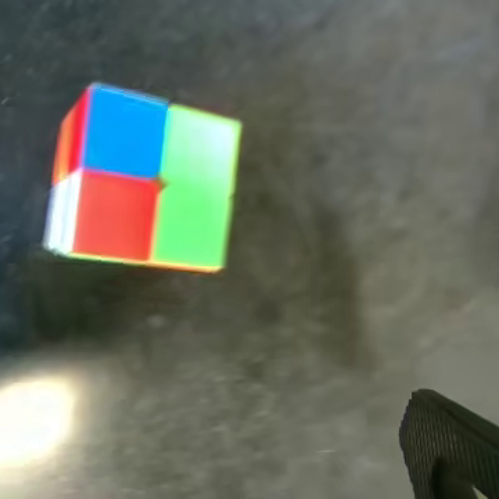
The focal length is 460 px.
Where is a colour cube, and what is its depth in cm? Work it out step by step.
Position in the image: (149, 150)
Edge pixels: (133, 263), (153, 97)
Size in pixels = √((153 − 133)² + (263 − 97)²) = 167 px
Actual size ≈ 5.0 cm
Distance from the camera = focal length × actual size / size in pixels = 460 × 5.0 / 167 = 13.8 cm
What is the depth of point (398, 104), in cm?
24.1
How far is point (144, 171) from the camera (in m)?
0.134
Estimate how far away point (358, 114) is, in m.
0.230
